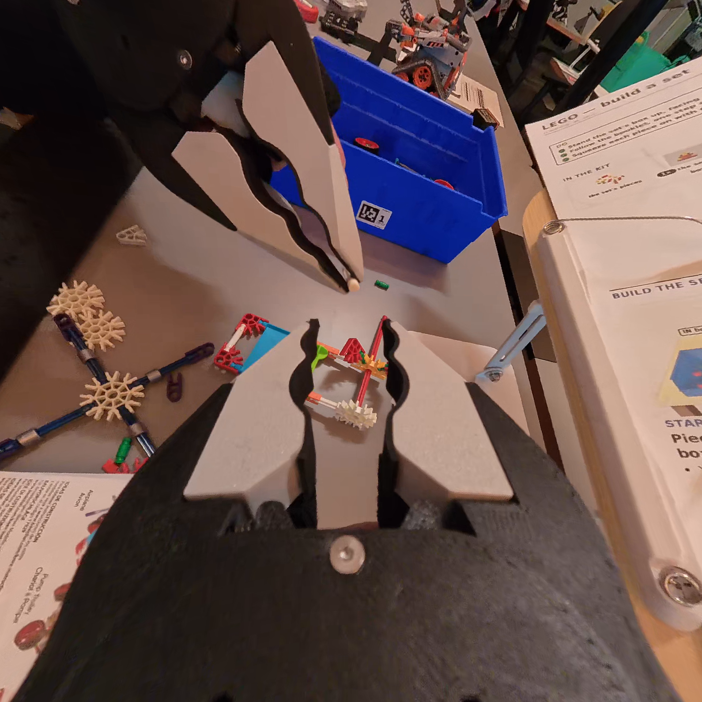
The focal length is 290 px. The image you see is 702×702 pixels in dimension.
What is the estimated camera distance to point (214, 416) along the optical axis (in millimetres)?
80

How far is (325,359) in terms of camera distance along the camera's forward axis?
302 mm

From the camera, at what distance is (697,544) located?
120 mm

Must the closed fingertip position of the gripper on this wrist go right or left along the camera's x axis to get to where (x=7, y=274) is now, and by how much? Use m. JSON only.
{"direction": "left", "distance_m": 0.260}

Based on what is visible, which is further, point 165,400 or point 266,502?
point 165,400

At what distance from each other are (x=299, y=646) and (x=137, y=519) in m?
0.039

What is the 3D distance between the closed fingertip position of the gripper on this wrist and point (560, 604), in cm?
12.4

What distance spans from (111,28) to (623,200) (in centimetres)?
29.4

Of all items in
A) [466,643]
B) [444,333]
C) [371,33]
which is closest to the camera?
[466,643]

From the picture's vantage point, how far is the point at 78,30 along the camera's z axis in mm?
114

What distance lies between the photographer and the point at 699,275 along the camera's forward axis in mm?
163

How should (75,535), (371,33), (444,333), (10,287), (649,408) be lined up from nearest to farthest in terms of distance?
(649,408) → (75,535) → (10,287) → (444,333) → (371,33)

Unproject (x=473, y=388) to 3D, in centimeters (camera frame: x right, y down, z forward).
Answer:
(3.8, 1.2, 9.1)

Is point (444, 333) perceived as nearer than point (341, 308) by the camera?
No

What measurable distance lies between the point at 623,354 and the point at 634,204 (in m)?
0.113

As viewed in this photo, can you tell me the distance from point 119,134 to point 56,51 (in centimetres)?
10.6

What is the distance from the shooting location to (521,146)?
2.370ft

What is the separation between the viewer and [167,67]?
11.7cm

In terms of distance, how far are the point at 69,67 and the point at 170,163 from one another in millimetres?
214

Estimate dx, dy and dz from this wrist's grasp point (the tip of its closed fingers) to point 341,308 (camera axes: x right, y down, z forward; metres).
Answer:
(-0.011, -0.034, 0.184)

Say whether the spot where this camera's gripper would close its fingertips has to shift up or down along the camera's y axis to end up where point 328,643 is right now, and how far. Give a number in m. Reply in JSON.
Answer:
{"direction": "down", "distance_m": 0.055}

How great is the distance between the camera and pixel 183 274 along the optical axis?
293 mm

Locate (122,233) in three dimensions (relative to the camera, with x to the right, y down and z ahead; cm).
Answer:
(-22.0, -11.3, 28.4)

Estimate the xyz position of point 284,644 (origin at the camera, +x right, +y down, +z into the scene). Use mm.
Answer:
(-9, 40, 40)

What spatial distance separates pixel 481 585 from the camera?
46 mm

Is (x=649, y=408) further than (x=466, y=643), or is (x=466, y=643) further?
(x=649, y=408)

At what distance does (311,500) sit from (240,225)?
20.8 cm
